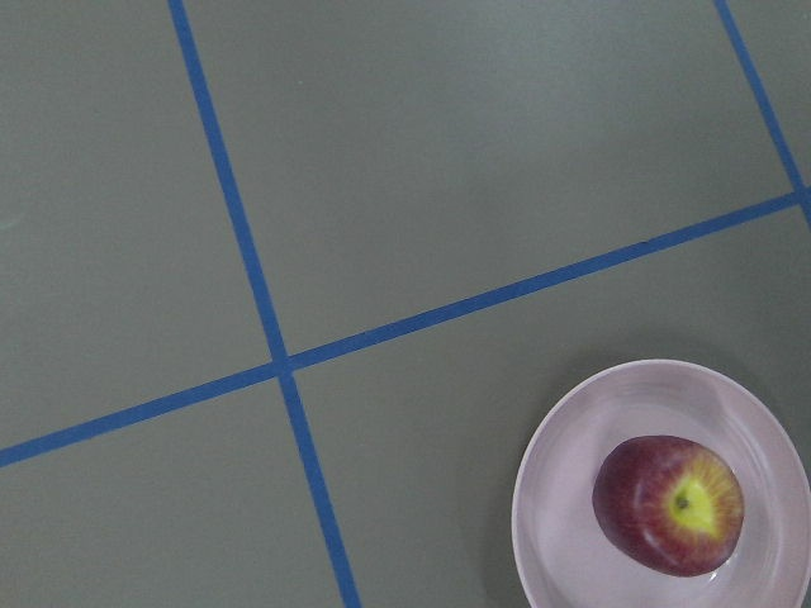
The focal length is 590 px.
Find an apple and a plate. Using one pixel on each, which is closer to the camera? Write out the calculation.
Apple: pixel (665, 497), depth ≈ 32.9 cm
Plate: pixel (570, 566), depth ≈ 37.4 cm
Depths: 32.9 < 37.4
Closer to the camera: apple
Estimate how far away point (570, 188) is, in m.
0.424
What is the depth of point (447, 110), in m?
0.423
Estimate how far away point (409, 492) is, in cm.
37.8
